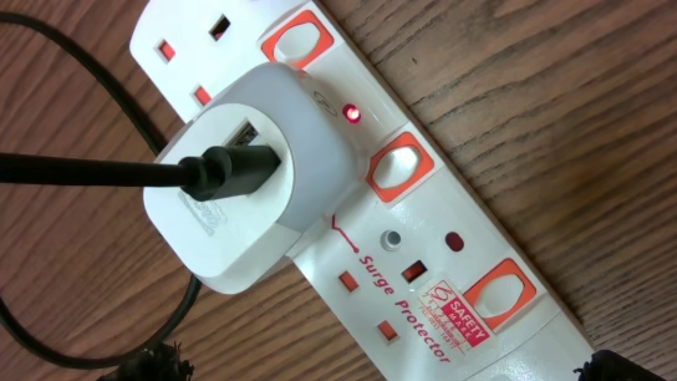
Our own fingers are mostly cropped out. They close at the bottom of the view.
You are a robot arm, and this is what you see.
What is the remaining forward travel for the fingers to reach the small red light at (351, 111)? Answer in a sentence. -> The small red light at (351, 111) lies ahead of the gripper tips, along the gripper axis, by 6.5 cm.
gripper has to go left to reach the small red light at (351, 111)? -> Yes.
